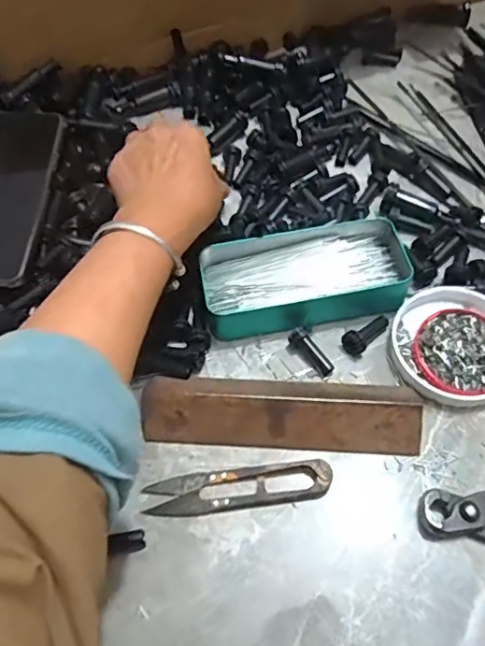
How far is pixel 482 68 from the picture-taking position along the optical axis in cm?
50.6

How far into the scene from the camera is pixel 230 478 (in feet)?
1.094

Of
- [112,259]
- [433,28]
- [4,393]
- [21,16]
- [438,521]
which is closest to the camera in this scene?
[4,393]

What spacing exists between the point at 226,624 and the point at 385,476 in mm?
130

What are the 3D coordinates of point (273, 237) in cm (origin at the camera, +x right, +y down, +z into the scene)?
(2.4, -6.6, 40.4)

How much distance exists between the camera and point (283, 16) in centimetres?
58.6

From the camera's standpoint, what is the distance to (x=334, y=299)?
38.8 centimetres

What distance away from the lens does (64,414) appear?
0.207 meters

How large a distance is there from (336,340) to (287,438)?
8.7cm

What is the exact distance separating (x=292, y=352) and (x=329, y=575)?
5.89 inches

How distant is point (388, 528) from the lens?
0.316 m

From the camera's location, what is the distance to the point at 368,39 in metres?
0.588

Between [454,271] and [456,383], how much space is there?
9.6cm

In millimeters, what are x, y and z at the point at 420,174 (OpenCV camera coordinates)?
(161, -135, 471)

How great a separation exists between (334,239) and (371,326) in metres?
0.076

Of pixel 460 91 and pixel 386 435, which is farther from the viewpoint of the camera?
pixel 460 91

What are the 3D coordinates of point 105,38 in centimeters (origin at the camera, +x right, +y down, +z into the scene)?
(-14.0, -29.1, 53.3)

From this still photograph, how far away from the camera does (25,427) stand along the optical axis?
0.646 feet

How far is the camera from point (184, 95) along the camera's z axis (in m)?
0.544

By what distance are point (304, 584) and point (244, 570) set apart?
0.036 metres

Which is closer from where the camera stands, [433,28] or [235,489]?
[235,489]

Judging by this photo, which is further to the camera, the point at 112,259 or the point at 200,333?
the point at 200,333

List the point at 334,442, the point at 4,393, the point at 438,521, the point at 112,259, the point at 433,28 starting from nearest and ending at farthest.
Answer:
the point at 4,393 < the point at 112,259 < the point at 438,521 < the point at 334,442 < the point at 433,28
